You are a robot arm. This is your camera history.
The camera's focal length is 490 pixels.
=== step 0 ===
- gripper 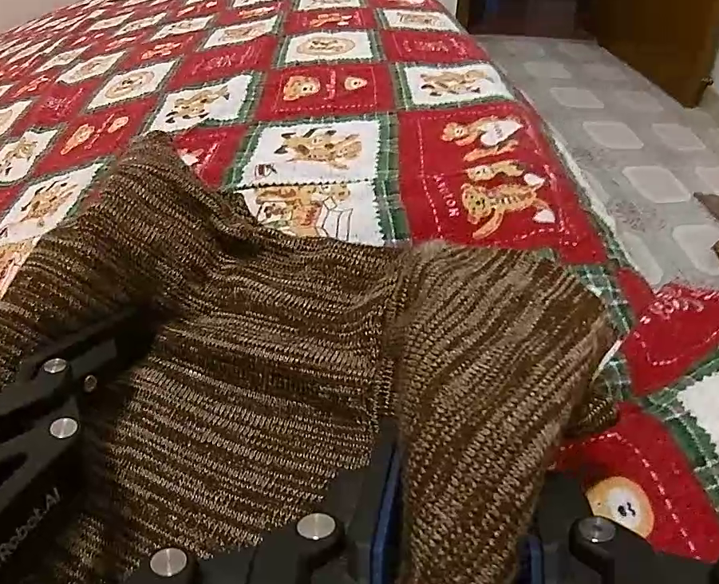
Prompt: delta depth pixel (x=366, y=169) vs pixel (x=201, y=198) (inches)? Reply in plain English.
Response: Roughly 2.2 inches.

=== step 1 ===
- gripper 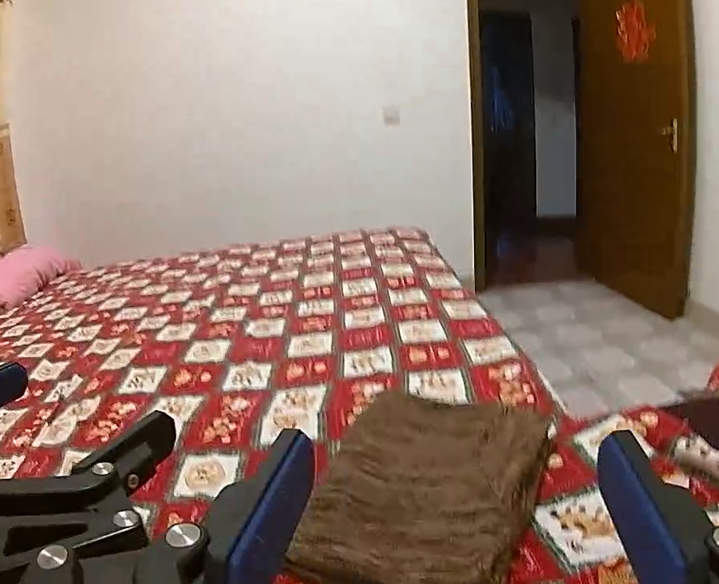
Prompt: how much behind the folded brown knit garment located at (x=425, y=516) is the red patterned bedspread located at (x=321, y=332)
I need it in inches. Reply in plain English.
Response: The red patterned bedspread located at (x=321, y=332) sits 17.9 inches further back.

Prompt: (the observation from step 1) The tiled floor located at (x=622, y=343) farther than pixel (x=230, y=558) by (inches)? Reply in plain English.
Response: That's about 71.8 inches.

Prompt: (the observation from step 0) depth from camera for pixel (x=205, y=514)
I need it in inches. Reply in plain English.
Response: Somewhere near 5.1 inches.

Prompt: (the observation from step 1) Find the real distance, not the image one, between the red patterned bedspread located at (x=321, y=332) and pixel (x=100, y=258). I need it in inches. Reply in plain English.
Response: It's about 74.9 inches.

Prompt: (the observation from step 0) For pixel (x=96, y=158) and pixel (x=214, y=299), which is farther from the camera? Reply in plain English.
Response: Pixel (x=96, y=158), it's more distant.

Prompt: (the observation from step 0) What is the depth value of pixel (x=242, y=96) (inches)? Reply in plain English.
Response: It's about 12.8 inches away.

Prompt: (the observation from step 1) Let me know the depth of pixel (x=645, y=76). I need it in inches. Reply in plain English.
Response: 75.5 inches or so.

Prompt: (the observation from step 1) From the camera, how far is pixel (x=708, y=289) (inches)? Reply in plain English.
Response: Looks like 71.0 inches.

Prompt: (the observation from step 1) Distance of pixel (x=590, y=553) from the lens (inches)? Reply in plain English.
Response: That's 12.2 inches.

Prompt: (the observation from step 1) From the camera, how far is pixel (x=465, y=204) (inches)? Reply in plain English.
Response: Roughly 96.8 inches from the viewpoint.

